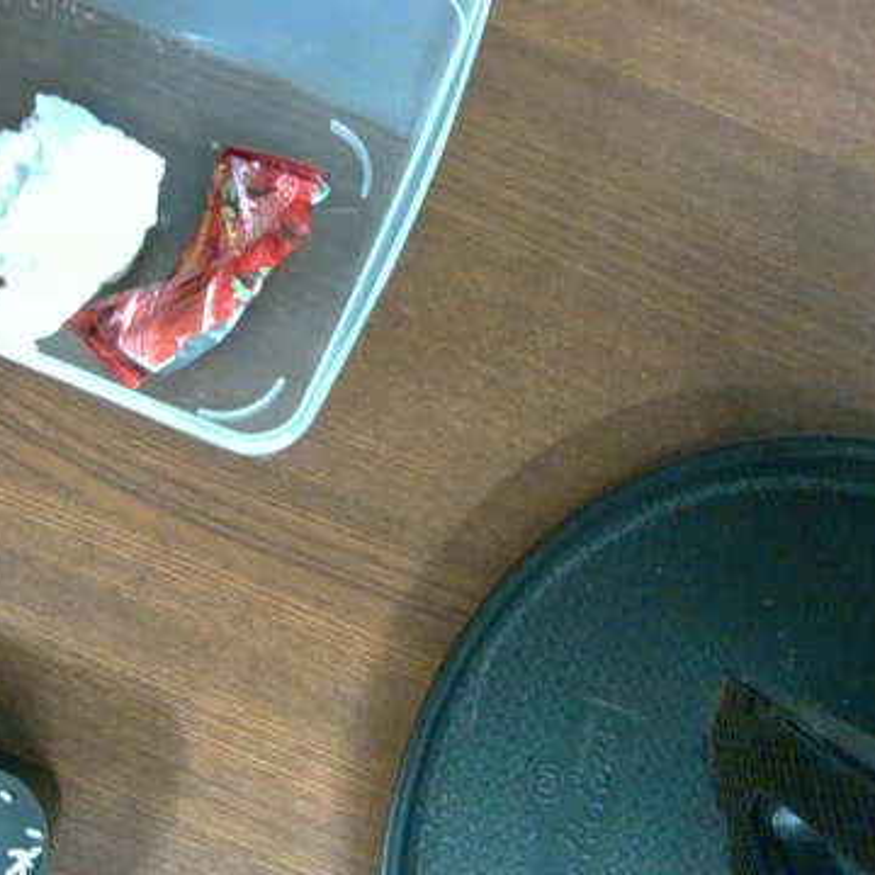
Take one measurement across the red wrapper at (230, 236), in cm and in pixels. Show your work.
Actual size ≈ 11.1 cm
Edges: (113, 367), (298, 161)
Size in pixels = √((298 − 113)² + (367 − 161)²) = 277 px
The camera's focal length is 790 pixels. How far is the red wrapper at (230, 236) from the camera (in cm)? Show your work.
Distance = focal length × actual size / size in pixels = 790 × 11.1 / 277 = 31.7 cm
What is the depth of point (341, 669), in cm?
31.3
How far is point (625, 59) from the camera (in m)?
0.367
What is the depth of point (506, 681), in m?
0.309
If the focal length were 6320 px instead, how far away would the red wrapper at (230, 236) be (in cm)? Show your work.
Distance = focal length × actual size / size in pixels = 6320 × 11.1 / 277 = 253.3 cm
